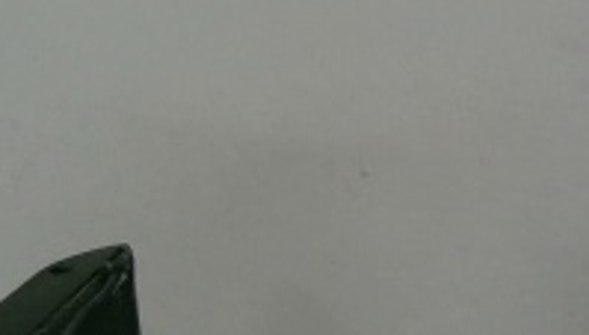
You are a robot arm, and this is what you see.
1. Can you tell how far pixel 285,69 is from the camera? A rough figure will do.
173 mm
2. distance from camera to pixel 258,167? A rough figure will do.
153 mm
3. Work out how far pixel 510,194 is from the camera's viewpoint. A rough figure will do.
147 mm
